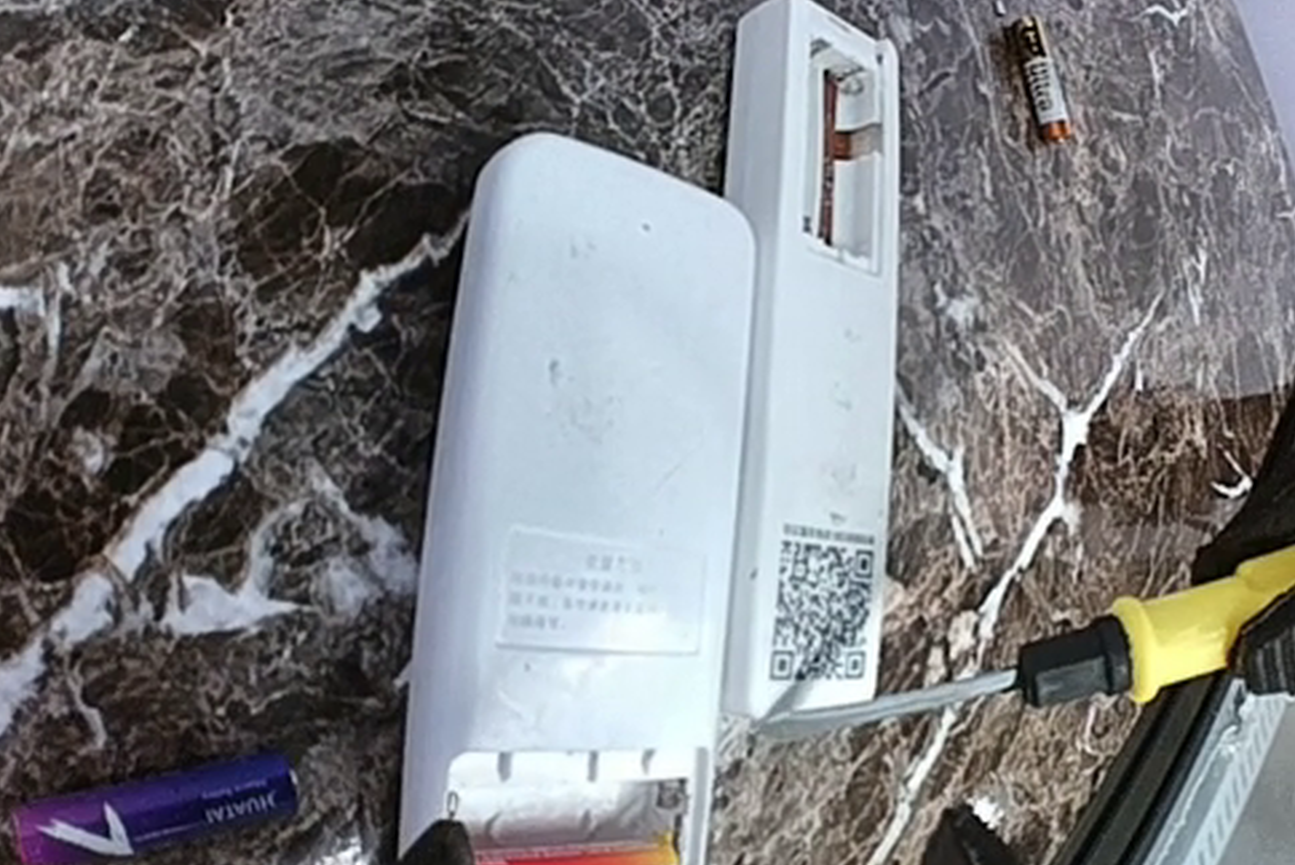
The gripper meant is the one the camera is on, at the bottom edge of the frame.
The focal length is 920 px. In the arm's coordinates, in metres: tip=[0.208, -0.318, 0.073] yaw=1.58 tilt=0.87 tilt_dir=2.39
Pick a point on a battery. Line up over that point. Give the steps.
Battery: at (121, 823)
Going straight down, the gripper lands at: (511, 775)
Offset right in the picture: about -0.058 m
Offset up in the picture: about -0.004 m
Picture right, in the arm's axes = (cos(yaw), sin(yaw)) = (cos(1.58), sin(1.58)) = (-0.009, 1.000)
Picture up, in the arm's axes = (-sin(yaw), cos(yaw)) = (-1.000, -0.009)
Move = offset right * picture right + offset up * picture up = -0.058 * (-0.009, 1.000) + (-0.004) * (-1.000, -0.009) = (0.005, -0.058) m
Target = tip + move = (0.208, -0.318) + (0.005, -0.058) = (0.213, -0.376) m
Length of the move = sqrt(0.005^2 + (-0.058)^2) = 0.058 m
Lined up already (within 0.02 m)? 0.058 >= 0.02, so no
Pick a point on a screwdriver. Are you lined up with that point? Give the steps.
Screwdriver: at (1143, 649)
Going straight down, the gripper lands at: (511, 775)
Offset right in the picture: about 0.085 m
Offset up in the picture: about 0.014 m
Picture right, in the arm's axes = (cos(yaw), sin(yaw)) = (cos(1.58), sin(1.58)) = (-0.009, 1.000)
Picture up, in the arm's axes = (-sin(yaw), cos(yaw)) = (-1.000, -0.009)
Move = offset right * picture right + offset up * picture up = 0.085 * (-0.009, 1.000) + 0.014 * (-1.000, -0.009) = (-0.015, 0.085) m
Target = tip + move = (0.208, -0.318) + (-0.015, 0.085) = (0.193, -0.233) m
Length of the move = sqrt((-0.015)^2 + 0.085^2) = 0.086 m
Lined up (within 0.02 m)? 0.086 >= 0.02, so no
